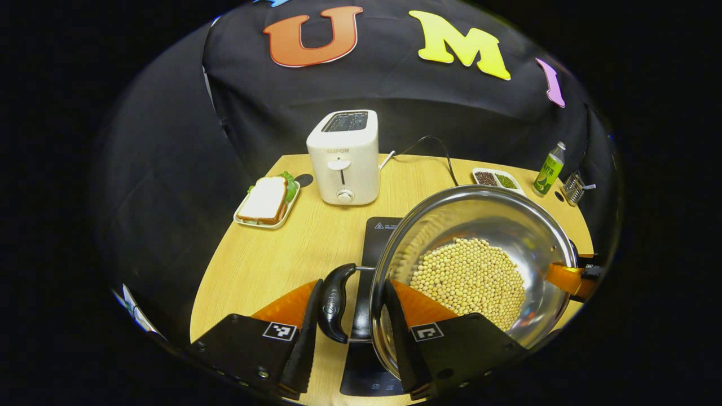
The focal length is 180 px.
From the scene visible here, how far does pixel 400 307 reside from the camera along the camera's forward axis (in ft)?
0.292

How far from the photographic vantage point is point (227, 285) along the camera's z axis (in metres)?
0.234

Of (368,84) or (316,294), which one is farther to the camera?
(368,84)

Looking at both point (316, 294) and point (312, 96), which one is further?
point (312, 96)

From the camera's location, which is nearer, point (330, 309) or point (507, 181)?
point (330, 309)

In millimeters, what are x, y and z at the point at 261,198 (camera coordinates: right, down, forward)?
(-203, -17, 335)

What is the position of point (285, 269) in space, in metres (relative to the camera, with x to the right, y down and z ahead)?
(-0.122, 0.122, 0.264)

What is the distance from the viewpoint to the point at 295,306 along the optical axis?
93mm

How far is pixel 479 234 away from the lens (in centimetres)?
20.6

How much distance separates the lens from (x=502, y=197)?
171 mm

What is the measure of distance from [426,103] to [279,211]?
0.498 meters

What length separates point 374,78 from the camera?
1.232 ft

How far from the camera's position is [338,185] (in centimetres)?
31.8

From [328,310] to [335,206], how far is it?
27.5 cm

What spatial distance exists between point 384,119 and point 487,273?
0.491 m

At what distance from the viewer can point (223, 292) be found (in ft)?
0.723

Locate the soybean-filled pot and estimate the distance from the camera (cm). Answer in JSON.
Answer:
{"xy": [472, 276], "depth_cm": 17.2}

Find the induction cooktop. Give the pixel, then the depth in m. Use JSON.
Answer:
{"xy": [373, 237], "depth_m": 0.256}

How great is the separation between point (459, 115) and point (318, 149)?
455mm
